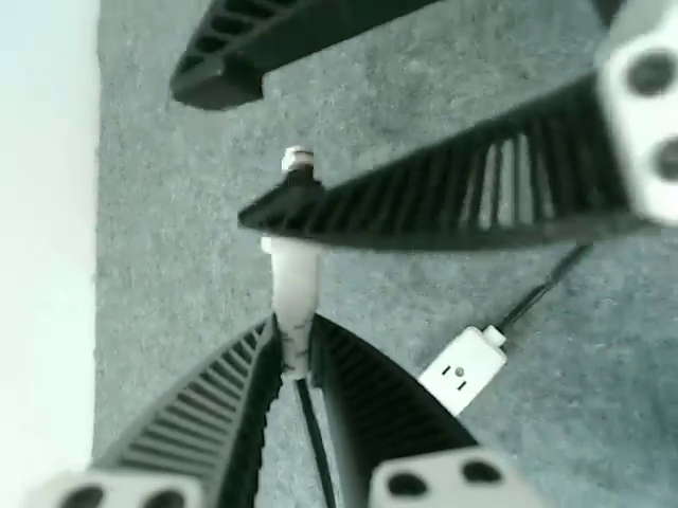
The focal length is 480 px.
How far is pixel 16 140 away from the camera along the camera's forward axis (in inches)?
18.35

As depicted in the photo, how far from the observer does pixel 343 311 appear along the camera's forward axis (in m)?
0.335

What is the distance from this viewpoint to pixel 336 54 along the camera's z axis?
32.9cm

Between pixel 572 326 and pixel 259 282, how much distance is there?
0.232 meters

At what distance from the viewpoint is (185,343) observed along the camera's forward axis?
447 millimetres

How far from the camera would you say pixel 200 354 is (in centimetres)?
43.4

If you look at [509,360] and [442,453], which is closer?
[442,453]

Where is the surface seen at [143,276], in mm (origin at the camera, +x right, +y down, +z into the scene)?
(-194, 21, 483)

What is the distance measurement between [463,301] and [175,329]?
28.4 cm

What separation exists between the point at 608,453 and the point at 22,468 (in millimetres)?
546

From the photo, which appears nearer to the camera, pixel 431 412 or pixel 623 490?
pixel 431 412

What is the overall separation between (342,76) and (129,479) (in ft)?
0.985

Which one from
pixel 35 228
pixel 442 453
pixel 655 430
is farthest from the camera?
pixel 35 228

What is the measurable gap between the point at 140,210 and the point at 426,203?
0.454 metres

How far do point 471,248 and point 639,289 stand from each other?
0.717ft

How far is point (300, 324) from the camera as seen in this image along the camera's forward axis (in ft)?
0.402

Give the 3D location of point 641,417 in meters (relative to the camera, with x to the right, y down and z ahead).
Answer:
(0.157, 0.083, 0.247)

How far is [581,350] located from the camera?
0.261 m

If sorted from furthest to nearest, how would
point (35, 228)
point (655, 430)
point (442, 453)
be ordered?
point (35, 228)
point (655, 430)
point (442, 453)

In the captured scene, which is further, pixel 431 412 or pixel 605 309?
pixel 605 309

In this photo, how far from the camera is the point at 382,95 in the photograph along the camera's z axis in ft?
1.017

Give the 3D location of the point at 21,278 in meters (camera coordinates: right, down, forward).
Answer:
(-0.317, 0.023, 0.484)

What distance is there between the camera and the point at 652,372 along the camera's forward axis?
0.799 ft
